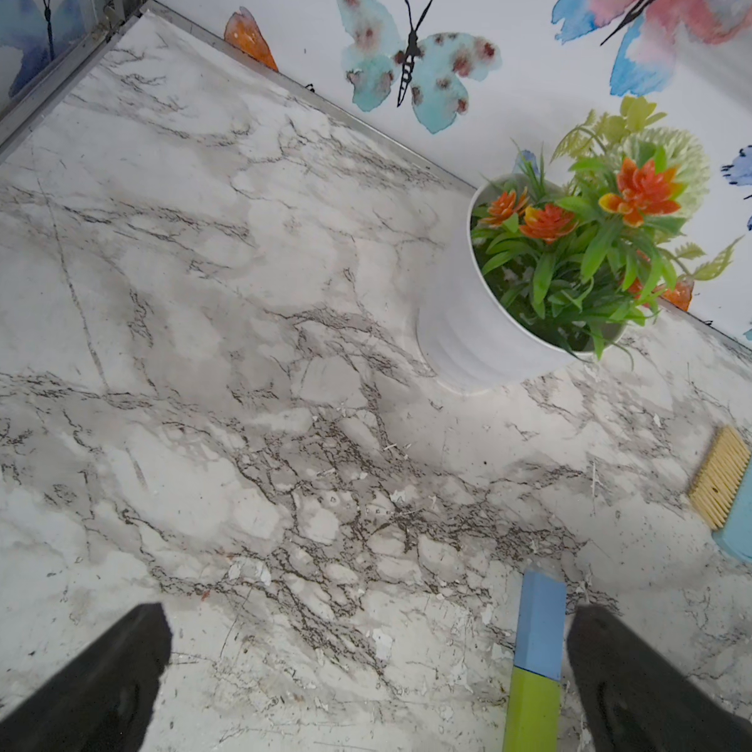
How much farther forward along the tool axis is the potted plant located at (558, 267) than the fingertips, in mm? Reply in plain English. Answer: Only counting the approach direction, the potted plant located at (558, 267) is forward of the fingertip plane by 172 millimeters.
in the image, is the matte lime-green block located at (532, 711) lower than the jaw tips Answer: Yes.
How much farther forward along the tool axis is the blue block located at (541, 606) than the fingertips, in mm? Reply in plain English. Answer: Only counting the approach direction, the blue block located at (541, 606) is forward of the fingertip plane by 142 millimeters.
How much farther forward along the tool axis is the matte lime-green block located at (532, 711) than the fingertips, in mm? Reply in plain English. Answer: Only counting the approach direction, the matte lime-green block located at (532, 711) is forward of the fingertip plane by 95 millimeters.
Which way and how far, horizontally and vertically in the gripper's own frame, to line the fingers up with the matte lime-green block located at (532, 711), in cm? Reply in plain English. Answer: To line the gripper up with the matte lime-green block located at (532, 711) in its own frame, it should move 11.1 centimeters right and 22.1 centimeters down.
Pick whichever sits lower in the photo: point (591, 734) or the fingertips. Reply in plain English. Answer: Point (591, 734) is lower in the photo.
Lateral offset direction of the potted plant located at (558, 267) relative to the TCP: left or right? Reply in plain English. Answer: Measured against the claw, the potted plant located at (558, 267) lies right.
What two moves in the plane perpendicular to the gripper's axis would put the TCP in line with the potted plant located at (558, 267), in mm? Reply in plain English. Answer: The in-plane displacement from the gripper axis to the potted plant located at (558, 267) amounts to 106 millimeters right and 36 millimeters up.
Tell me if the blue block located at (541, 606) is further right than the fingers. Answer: yes
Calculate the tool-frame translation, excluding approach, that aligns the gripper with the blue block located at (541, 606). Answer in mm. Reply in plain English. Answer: To line the gripper up with the blue block located at (541, 606) in its own frame, it should move 128 millimeters right and 185 millimeters down.
